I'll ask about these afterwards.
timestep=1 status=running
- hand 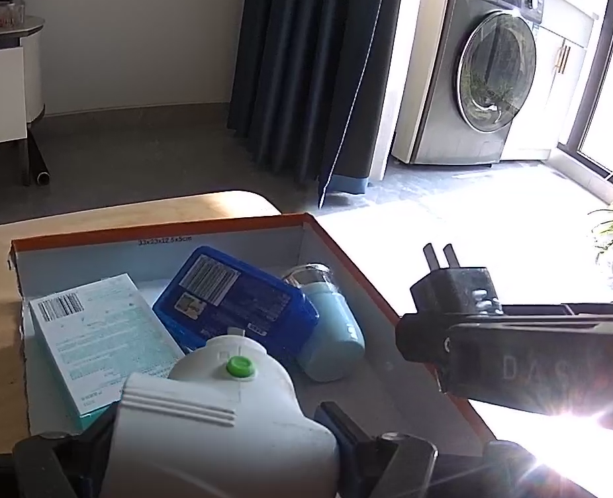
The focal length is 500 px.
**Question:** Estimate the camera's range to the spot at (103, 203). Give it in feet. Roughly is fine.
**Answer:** Estimated at 4 ft.

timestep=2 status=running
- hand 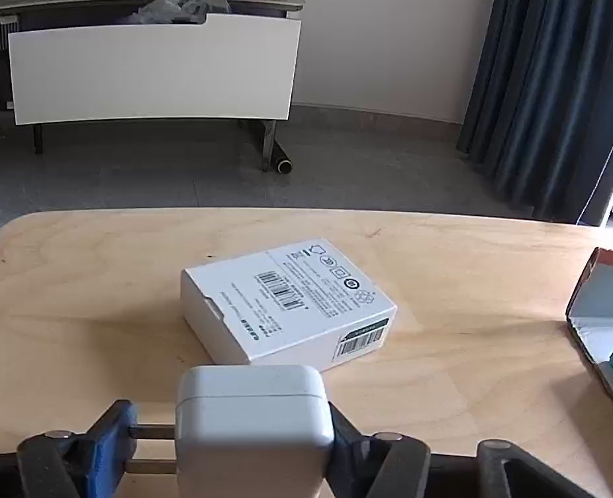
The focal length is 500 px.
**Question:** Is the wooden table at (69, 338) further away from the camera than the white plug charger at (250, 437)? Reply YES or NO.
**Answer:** YES.

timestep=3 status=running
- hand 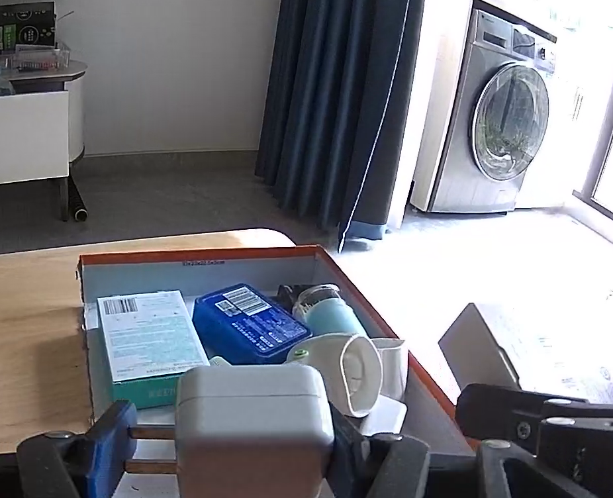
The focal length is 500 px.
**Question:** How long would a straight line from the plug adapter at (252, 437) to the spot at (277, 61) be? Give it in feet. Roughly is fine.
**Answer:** It comes to 5 ft.

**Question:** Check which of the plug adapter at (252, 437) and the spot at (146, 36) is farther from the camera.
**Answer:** The spot at (146, 36) is the farther one.

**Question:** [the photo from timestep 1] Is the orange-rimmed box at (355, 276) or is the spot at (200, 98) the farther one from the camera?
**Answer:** The spot at (200, 98) is deeper.

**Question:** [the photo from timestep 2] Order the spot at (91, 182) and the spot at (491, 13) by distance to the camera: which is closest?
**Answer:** The spot at (91, 182) is closer.

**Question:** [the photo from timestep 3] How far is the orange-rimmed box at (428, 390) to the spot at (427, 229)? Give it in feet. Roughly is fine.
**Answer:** Around 5 ft, point to point.

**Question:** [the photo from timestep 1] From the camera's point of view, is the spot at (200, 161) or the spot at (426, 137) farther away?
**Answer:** That's the spot at (426, 137).

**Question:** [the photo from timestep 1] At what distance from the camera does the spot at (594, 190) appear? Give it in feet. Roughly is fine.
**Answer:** About 7 ft.

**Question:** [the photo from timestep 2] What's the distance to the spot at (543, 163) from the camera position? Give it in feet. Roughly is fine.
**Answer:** Roughly 4 ft.

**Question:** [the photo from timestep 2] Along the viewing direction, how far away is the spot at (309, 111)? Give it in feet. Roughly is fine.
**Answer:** It's about 5 ft away.

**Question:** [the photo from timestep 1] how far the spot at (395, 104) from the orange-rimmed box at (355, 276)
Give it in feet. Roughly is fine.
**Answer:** 4 ft

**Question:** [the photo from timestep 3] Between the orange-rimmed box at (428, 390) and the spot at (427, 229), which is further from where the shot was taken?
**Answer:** The spot at (427, 229), it's more distant.

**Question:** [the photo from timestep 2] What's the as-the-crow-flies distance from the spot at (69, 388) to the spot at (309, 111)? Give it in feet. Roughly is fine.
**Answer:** 5 ft

